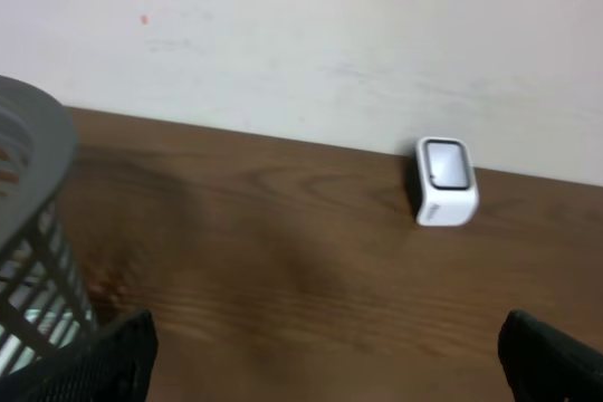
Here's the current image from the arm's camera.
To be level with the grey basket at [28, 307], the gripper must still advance 88 millimetres.
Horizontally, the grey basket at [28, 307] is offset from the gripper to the left.
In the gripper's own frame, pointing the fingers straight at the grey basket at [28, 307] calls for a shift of 171 millimetres to the left and 74 millimetres down.
